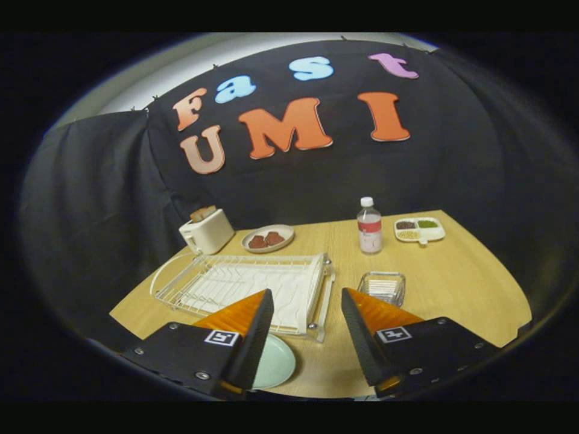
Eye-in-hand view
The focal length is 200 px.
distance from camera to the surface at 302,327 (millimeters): 269
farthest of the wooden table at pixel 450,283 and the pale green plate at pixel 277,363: wooden table
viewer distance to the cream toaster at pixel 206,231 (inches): 27.9
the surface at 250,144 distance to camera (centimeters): 79.1
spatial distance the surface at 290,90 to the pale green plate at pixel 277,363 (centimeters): 94.5
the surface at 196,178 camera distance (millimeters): 956
